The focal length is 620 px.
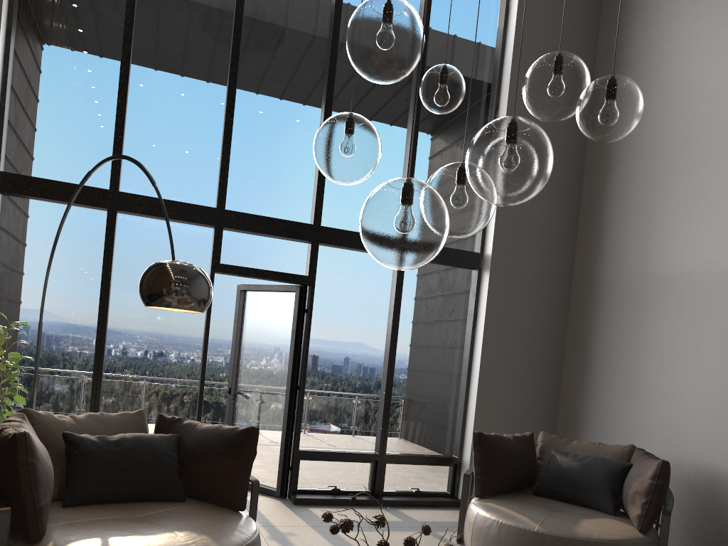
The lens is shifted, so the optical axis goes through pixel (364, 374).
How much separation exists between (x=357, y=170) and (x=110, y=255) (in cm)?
362

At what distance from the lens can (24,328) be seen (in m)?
5.00

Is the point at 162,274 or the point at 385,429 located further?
the point at 385,429

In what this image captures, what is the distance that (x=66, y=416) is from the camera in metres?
3.66

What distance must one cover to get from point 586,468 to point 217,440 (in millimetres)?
2771

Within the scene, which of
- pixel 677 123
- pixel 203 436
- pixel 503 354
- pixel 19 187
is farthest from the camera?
pixel 503 354

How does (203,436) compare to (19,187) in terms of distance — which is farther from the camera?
(19,187)

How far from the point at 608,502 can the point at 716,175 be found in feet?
8.73

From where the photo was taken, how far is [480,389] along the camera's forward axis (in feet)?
19.9

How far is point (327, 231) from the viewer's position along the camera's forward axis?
18.6 feet

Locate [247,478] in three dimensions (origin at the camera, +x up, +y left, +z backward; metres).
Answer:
(-0.62, 0.70, -3.71)

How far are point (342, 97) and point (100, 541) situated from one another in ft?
14.8

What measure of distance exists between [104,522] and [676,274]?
4605mm

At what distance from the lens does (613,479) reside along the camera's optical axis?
15.0 ft

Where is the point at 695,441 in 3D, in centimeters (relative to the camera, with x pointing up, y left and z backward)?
(-52, -254, -477)

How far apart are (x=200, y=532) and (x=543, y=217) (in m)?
4.68

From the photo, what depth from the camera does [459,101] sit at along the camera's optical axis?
223cm

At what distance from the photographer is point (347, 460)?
232 inches

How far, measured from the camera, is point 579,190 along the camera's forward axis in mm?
6318

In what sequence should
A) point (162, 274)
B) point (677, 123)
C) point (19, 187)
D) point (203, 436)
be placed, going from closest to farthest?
1. point (162, 274)
2. point (203, 436)
3. point (19, 187)
4. point (677, 123)

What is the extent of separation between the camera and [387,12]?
5.80 feet

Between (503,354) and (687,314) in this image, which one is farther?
(503,354)

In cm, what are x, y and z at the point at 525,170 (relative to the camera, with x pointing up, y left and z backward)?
(53, -42, -163)
